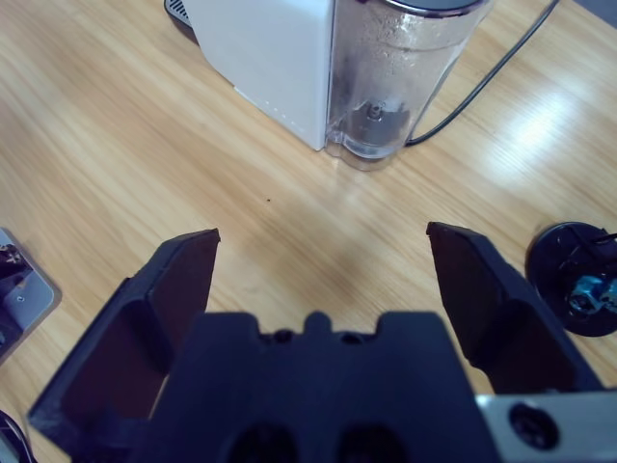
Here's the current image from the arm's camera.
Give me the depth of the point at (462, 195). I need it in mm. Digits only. 296
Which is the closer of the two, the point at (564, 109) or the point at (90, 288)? point at (90, 288)
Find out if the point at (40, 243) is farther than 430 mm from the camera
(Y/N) N.
